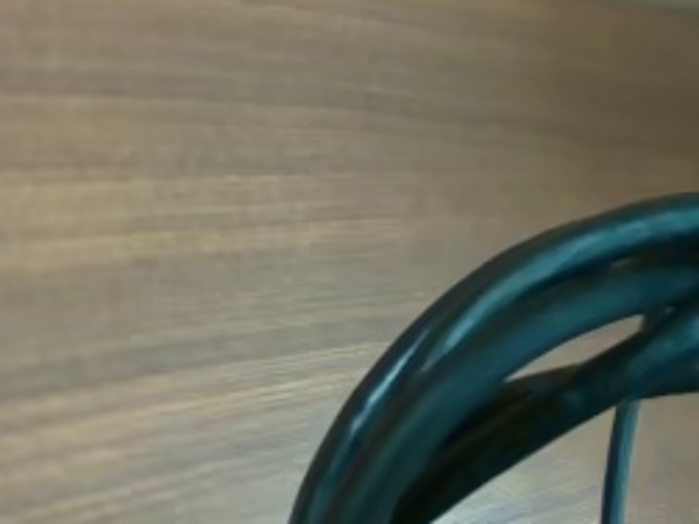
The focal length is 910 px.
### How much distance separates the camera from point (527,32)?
24.7 inches

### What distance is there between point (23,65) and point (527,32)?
13.9 inches

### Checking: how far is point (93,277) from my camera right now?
14.8 inches

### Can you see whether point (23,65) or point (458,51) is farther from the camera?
Point (458,51)

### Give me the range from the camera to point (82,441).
13.5 inches

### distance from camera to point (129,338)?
14.7 inches

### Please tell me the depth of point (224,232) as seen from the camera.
16.7 inches

